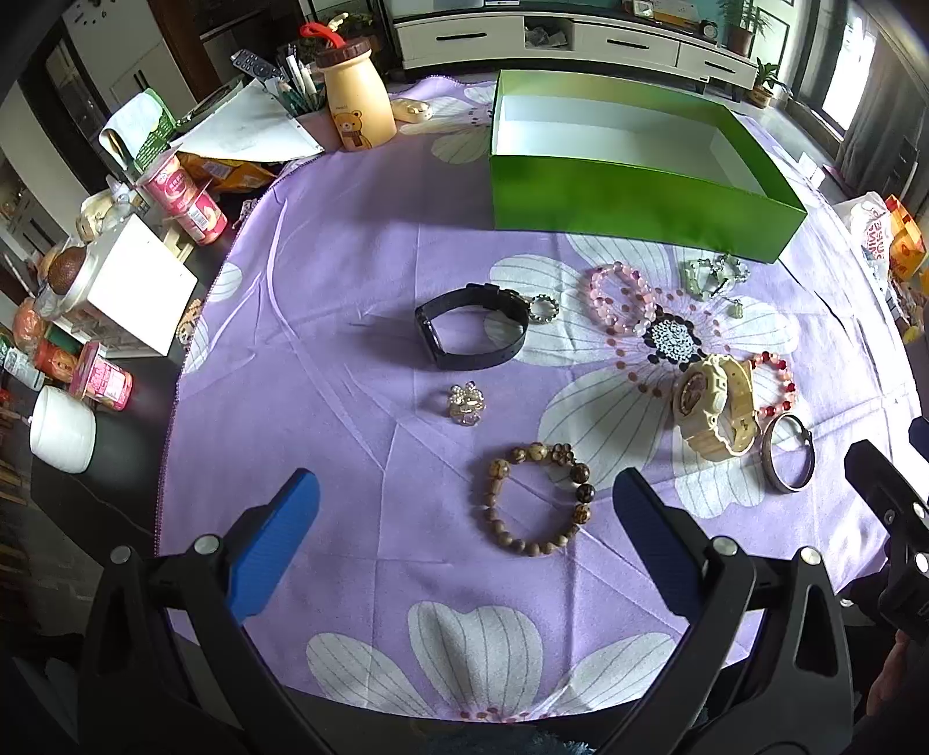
Of the cream bear bottle and the small brooch, the camera is closer to the small brooch.
By my estimate, the empty green box is 22.4 cm from the camera.
The small brooch has a width of 2.2 cm.
The straight-line distance between the empty green box at column 639, row 204 and the cream bear bottle at column 352, row 96 is 32.0 cm.
